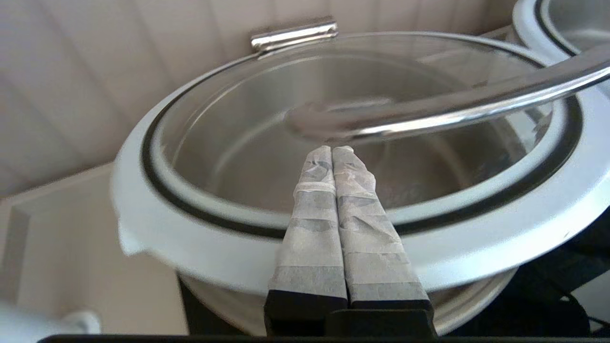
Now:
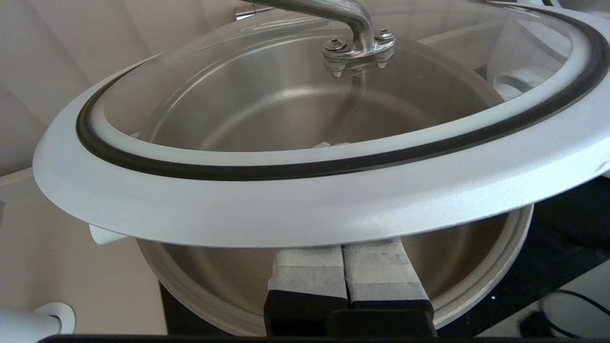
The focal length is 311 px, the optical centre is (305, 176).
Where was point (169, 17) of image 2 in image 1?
[190, 42]
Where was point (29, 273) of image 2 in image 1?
[57, 282]
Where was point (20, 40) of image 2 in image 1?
[57, 65]
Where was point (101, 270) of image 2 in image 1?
[125, 279]
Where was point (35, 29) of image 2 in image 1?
[70, 56]
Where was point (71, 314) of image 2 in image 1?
[97, 318]
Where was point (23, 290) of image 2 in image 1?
[52, 298]
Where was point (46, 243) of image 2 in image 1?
[72, 253]
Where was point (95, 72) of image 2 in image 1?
[120, 92]
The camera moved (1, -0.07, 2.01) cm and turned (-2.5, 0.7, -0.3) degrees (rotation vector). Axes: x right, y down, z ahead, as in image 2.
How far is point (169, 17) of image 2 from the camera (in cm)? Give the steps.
Same point in image 1: (190, 42)
Lens distortion: small
With the camera's turn undone = (190, 42) rotated by (2.5, -0.7, 0.3) degrees = (184, 24)
Disparity in x = 184 - 169 = 15 px
Pixels from centre = 184 - 305 = -121 px
Depth = (focal length × move right - pixels from centre × move ahead) / disparity = (311 × 1 - (-121) × 2.01) / 15 = (311 - (-243.21)) / 15 = 554.21 / 15 = 36.9 cm
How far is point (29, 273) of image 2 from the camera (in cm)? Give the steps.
Same point in image 1: (57, 282)
Lens distortion: small
With the camera's turn undone = (57, 282) rotated by (2.5, -0.7, 0.3) degrees = (54, 267)
Disparity in x = 54 - 29 = 25 px
Pixels from centre = 54 - 305 = -251 px
Depth = (focal length × move right - pixels from centre × move ahead) / disparity = (311 × 1 - (-251) × 2.01) / 25 = (311 - (-504.51)) / 25 = 815.51 / 25 = 32.6 cm
